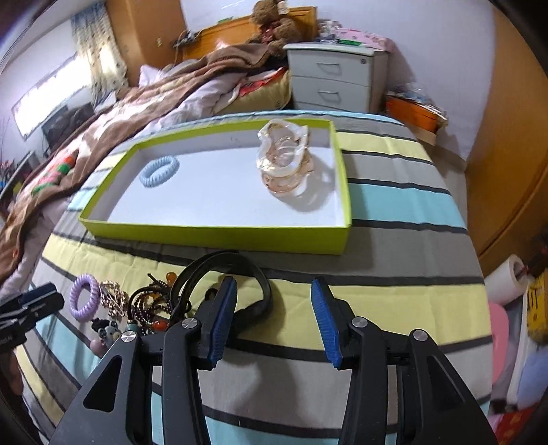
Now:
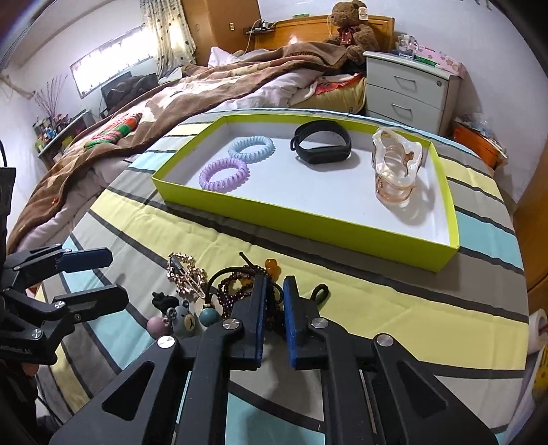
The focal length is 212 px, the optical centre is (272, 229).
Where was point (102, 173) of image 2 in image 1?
[50, 217]
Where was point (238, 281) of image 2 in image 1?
[150, 296]
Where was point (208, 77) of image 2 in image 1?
[138, 99]
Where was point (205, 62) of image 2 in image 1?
[136, 82]
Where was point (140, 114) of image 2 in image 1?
[78, 149]
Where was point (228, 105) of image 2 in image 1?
[153, 127]
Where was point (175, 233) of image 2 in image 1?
[104, 264]
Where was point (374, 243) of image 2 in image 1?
[254, 240]
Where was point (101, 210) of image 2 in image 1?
[50, 254]
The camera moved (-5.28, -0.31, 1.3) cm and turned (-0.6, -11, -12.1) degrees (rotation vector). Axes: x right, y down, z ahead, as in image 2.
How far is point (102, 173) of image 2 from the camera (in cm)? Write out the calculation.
In image 1: (50, 217)
Lens distortion: too large to triangulate
Estimated depth ≈ 44.5 cm
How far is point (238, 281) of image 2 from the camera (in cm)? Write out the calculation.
In image 1: (150, 296)
Lens distortion: too large to triangulate
Estimated depth ≈ 14.5 cm
